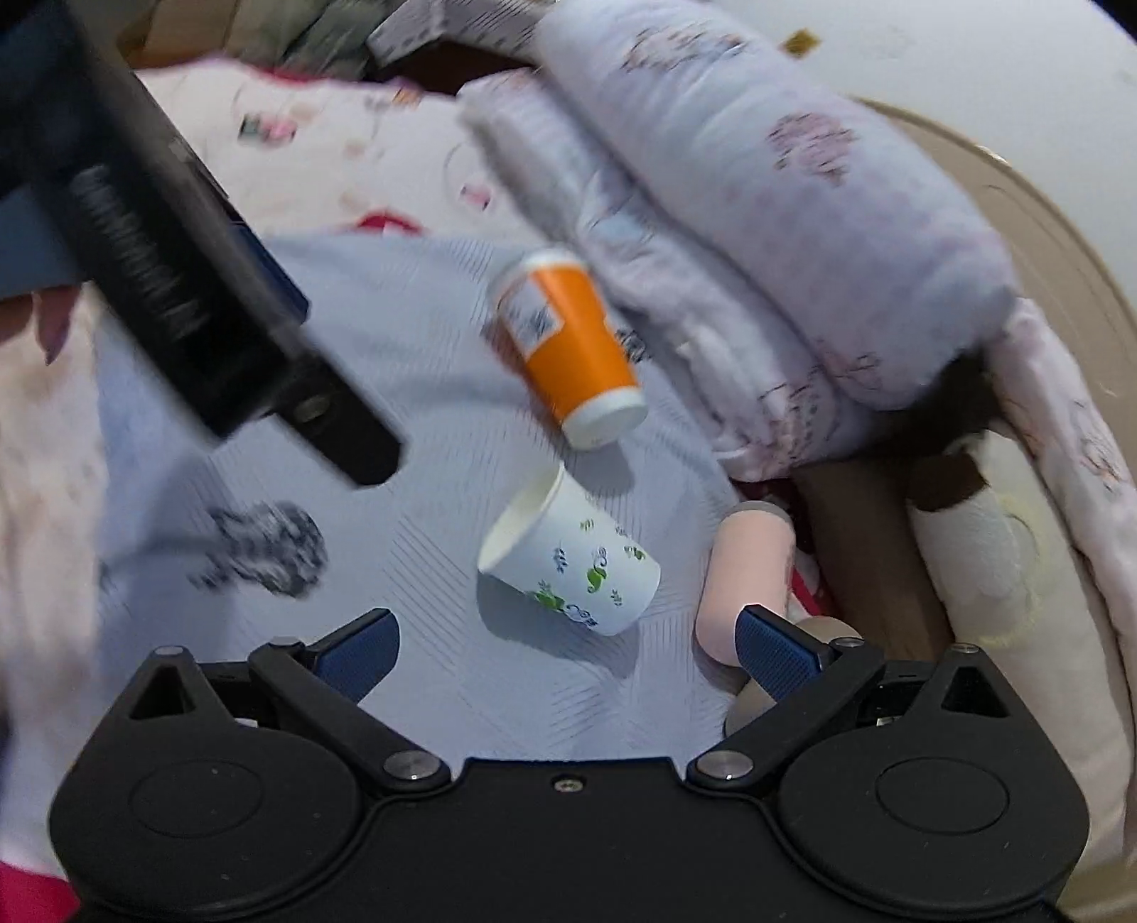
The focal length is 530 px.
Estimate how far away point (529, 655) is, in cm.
26.7
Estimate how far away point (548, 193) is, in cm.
51.1
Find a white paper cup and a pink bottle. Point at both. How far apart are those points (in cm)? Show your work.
White paper cup: at (554, 546), depth ≈ 24.5 cm
Pink bottle: at (752, 556), depth ≈ 33.3 cm
Difference across the image ≈ 12.9 cm
Depth difference = 33.3 - 24.5 = 8.8 cm
Straight-line distance = √(difference across the image² + depth difference²) = √(12.9² + 8.8²) = 15.6 cm
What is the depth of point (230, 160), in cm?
34.6
